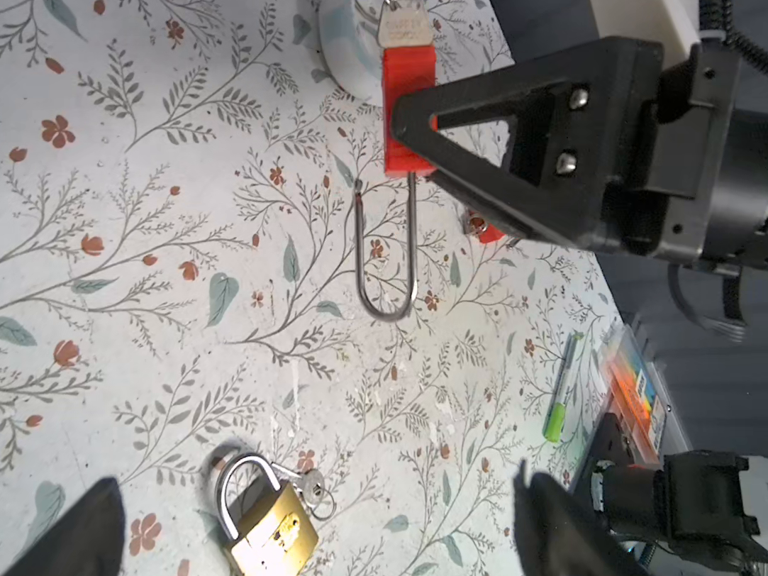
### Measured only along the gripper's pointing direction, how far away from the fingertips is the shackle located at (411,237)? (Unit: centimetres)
It's 30.8 cm.

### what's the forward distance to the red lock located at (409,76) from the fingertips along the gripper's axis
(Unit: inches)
5.1 in more.

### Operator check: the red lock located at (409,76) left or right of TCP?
Right, no doubt.

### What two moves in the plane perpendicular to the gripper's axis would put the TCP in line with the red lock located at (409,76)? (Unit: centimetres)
The gripper should go 3.6 cm right and 5.4 cm up.

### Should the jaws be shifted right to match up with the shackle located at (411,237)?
Yep.

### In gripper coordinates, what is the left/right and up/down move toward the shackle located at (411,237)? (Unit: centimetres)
To center the shackle located at (411,237) on the tool axis, the gripper moves 8.4 cm right and 10.6 cm down.

